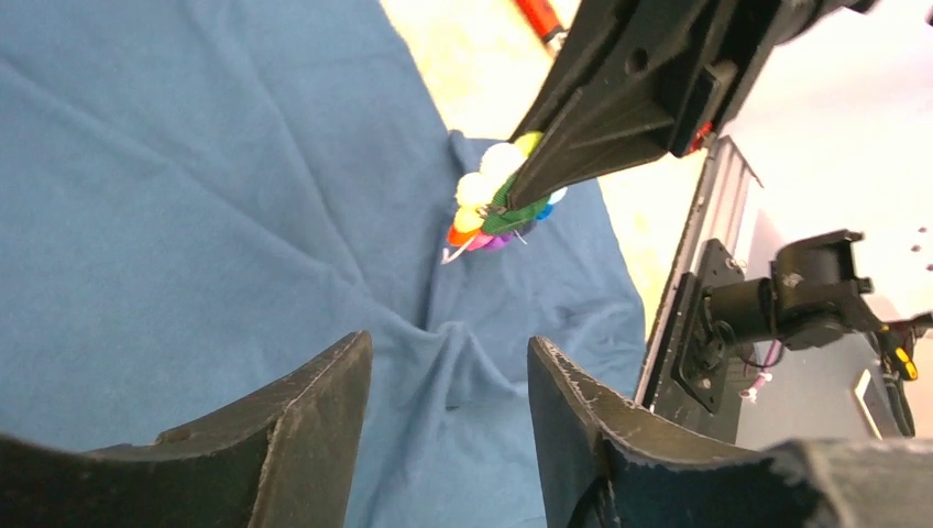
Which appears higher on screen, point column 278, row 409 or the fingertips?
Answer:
The fingertips are higher in the picture.
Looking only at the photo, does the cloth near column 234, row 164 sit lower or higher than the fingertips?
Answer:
In the photo, the cloth near column 234, row 164 appears higher than the fingertips.
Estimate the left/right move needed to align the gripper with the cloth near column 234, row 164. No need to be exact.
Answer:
From here, 12 centimeters to the left.
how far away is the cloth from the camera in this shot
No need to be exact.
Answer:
Depth: 26 centimeters.
